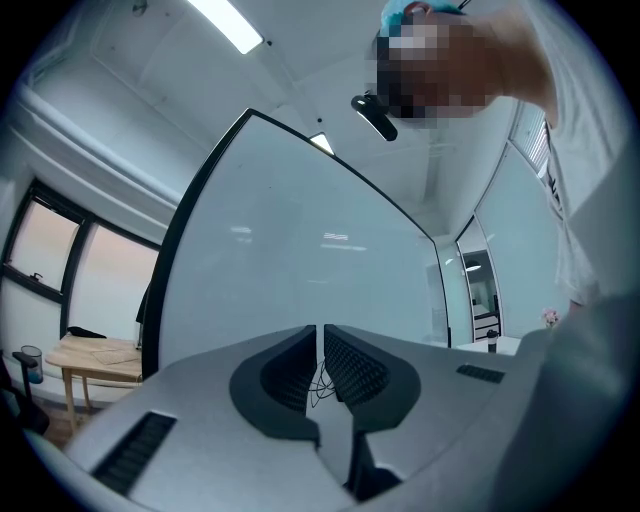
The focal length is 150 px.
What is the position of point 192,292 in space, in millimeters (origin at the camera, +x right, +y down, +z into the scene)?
(-150, 44, 144)

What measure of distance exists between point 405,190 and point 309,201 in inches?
120.25

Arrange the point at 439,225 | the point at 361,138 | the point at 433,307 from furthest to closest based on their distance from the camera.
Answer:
1. the point at 439,225
2. the point at 361,138
3. the point at 433,307

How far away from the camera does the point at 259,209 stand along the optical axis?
0.743ft

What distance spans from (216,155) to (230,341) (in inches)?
11.22

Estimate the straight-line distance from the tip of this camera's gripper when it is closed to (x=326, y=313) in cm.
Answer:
14.7

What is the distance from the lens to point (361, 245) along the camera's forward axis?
36.0 centimetres

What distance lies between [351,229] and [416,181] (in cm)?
292.4

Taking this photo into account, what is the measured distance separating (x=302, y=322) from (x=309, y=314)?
0.058ft

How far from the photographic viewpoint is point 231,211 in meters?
0.198

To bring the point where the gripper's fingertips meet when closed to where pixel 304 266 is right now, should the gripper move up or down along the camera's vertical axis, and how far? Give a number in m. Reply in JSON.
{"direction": "up", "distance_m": 0.034}

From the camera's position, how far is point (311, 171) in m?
0.328

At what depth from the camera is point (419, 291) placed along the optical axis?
20.64 inches

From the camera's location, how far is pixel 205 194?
0.585 feet

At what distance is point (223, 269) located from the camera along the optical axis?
174mm

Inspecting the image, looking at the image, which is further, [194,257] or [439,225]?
[439,225]

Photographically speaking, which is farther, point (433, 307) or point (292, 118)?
point (292, 118)

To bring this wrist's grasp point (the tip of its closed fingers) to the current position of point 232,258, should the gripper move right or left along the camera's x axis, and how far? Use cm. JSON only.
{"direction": "left", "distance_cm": 12.5}

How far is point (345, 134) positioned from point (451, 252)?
2664mm

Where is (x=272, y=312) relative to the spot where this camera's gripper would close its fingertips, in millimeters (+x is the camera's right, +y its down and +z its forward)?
(-74, 27, 87)

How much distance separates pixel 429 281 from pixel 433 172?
8.795 feet

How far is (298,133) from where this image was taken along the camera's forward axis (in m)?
0.345

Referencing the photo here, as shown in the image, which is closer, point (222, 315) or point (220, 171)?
point (222, 315)

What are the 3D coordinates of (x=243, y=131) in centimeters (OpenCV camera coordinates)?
(-16.0, -25.8, 24.2)

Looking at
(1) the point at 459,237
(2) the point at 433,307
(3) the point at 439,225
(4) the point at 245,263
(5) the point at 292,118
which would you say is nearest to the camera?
(4) the point at 245,263

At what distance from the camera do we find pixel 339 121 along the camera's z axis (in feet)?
5.124

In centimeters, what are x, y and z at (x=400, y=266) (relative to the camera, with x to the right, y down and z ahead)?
(26.6, 3.8, 46.6)
